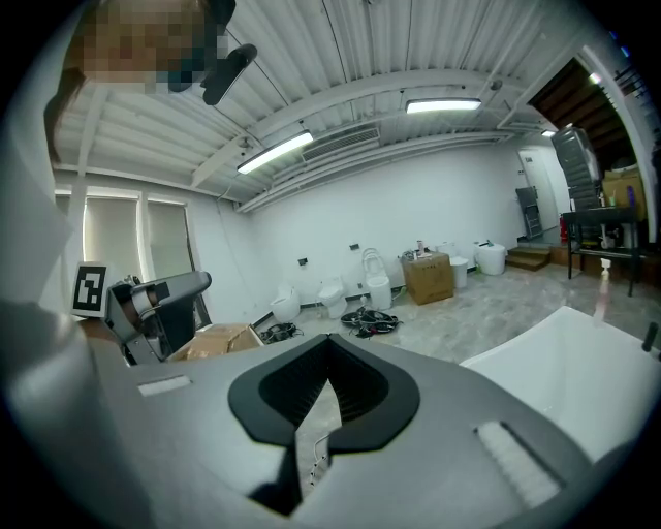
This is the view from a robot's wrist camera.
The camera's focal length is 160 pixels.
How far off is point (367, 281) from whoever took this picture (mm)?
Point (367, 281) appears at a camera distance of 2595 millimeters.
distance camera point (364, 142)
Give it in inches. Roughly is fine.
In this image, the depth of point (364, 142) is roughly 80 inches.
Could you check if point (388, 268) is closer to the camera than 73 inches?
Nope
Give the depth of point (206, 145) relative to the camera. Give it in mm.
The distance between the lens and point (206, 145) is 1454 millimeters.
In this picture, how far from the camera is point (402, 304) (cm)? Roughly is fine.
Along the camera's viewing axis, point (402, 304) is 226 centimeters out.
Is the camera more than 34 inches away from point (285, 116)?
Yep
